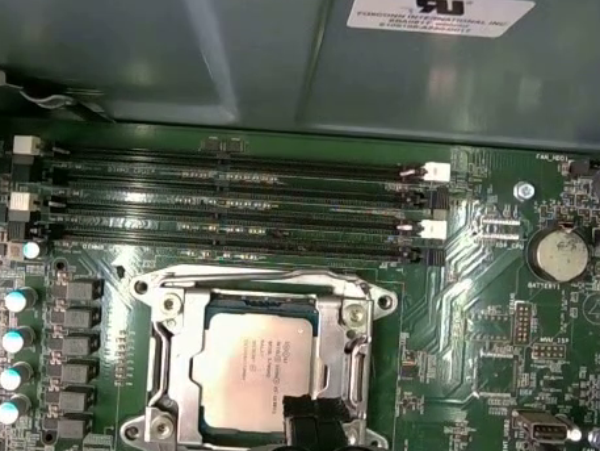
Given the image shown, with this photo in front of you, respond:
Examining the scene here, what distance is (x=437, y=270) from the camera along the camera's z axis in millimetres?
205

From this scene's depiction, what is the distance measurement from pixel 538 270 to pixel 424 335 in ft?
0.166

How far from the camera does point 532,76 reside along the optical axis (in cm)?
12.6

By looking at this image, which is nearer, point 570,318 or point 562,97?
point 562,97

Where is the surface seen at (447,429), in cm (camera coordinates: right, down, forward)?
(5.7, 7.9, 20.4)

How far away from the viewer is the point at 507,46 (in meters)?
0.107

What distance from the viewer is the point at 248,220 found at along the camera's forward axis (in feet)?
0.649

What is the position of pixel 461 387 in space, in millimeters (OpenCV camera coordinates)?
(63, 63, 205)

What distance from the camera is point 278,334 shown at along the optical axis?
0.192 meters

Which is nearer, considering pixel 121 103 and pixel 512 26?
pixel 512 26

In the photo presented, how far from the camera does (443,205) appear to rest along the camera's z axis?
7.50 inches

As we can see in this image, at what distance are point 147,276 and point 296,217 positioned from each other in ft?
0.200

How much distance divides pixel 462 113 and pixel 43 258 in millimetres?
161

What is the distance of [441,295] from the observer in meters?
0.204

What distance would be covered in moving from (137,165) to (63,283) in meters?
0.054

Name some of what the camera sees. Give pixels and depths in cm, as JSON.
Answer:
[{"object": "grey case wall", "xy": [192, 38], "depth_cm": 11.6}, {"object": "cover", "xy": [359, 349], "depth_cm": 19.7}, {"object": "cpu", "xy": [256, 364], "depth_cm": 19.2}]

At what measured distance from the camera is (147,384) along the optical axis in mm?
194

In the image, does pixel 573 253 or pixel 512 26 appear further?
pixel 573 253
